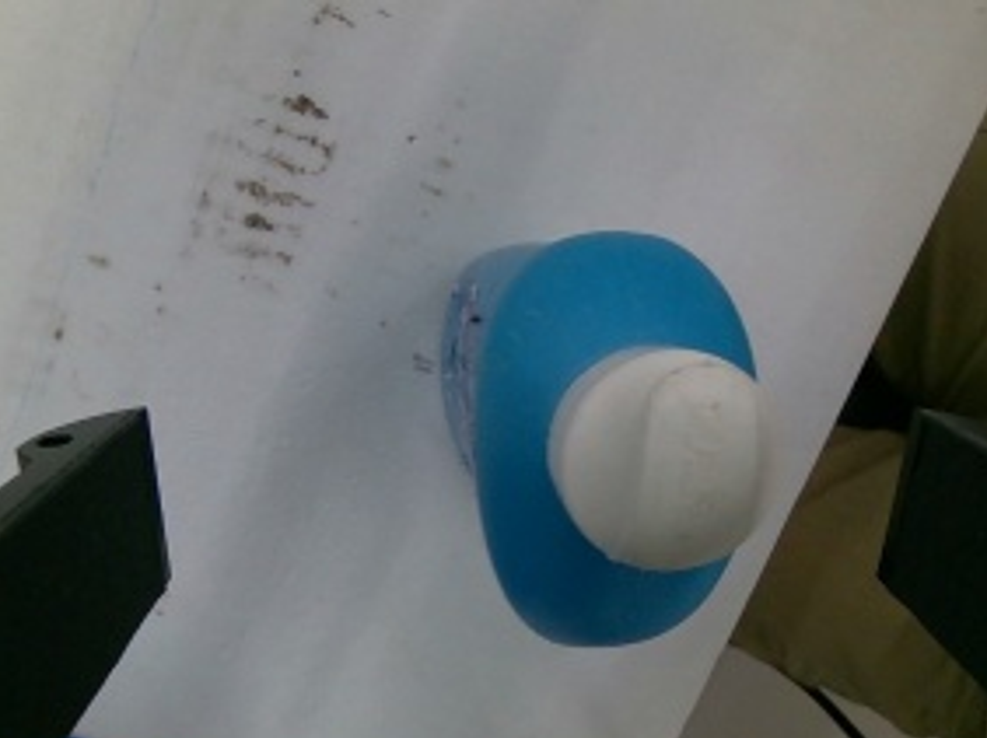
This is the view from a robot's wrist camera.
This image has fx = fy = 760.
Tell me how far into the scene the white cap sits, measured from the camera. 0.101 m
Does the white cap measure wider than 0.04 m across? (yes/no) no
